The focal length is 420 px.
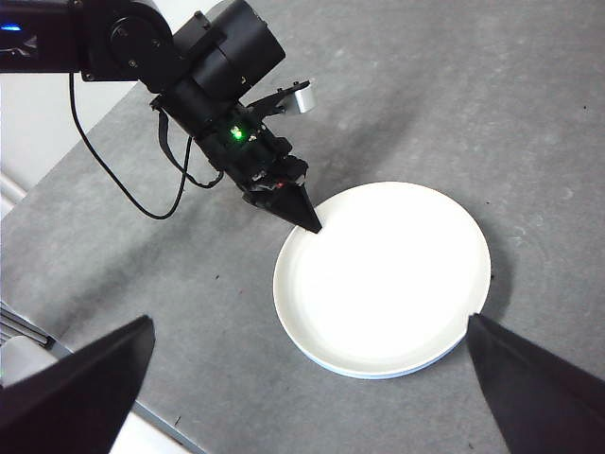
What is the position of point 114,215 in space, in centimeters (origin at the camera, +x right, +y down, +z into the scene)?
(-29.2, -1.6, 64.1)

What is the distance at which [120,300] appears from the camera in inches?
21.05

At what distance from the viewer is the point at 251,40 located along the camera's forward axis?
35.0cm

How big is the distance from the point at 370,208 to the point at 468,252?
114mm

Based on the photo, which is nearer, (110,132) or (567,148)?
(567,148)

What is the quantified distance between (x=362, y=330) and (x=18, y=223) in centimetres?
62.7

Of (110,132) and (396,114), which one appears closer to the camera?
(396,114)

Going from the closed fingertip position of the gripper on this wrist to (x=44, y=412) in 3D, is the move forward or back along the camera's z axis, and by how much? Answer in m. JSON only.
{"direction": "back", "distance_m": 0.044}

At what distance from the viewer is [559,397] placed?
0.083 meters

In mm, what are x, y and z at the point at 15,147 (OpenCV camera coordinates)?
(-904, -242, 1313)

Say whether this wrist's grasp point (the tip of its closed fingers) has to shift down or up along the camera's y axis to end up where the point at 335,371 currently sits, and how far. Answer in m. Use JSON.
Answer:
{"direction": "down", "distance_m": 0.097}

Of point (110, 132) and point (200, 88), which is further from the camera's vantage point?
point (110, 132)

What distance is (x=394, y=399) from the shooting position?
36.3cm

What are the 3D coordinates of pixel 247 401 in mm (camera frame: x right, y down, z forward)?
(-59, 166, 404)

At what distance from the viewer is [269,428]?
383 millimetres

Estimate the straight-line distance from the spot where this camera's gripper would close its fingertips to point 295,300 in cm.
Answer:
31.8

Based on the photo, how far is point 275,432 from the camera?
0.379 metres

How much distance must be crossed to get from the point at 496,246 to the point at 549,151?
130mm

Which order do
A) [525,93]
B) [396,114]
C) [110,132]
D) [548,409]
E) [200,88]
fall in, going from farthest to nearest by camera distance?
1. [110,132]
2. [396,114]
3. [525,93]
4. [200,88]
5. [548,409]

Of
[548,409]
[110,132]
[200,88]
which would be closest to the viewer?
[548,409]

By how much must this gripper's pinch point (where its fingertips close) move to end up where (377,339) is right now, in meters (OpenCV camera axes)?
(0.061, 0.074, 0.266)

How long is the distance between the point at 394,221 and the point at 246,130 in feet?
0.586

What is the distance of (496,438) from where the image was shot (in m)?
0.323

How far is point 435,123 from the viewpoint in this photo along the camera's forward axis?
0.533 m

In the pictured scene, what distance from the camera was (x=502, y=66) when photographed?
0.552m

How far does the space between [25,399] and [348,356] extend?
0.329 m

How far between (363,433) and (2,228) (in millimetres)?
692
